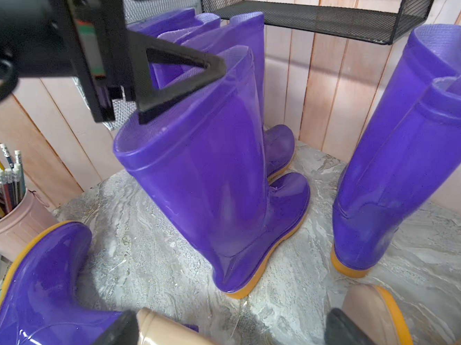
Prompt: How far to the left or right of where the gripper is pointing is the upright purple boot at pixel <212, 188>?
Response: Left by 2.0 cm

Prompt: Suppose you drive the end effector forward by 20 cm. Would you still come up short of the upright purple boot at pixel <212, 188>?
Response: No

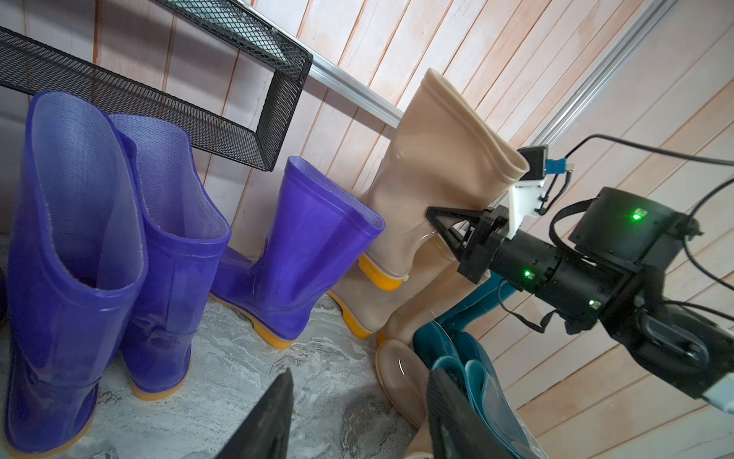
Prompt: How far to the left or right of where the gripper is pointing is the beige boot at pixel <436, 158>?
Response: Right by 8.8 cm

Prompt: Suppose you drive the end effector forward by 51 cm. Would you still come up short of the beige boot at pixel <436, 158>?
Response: No

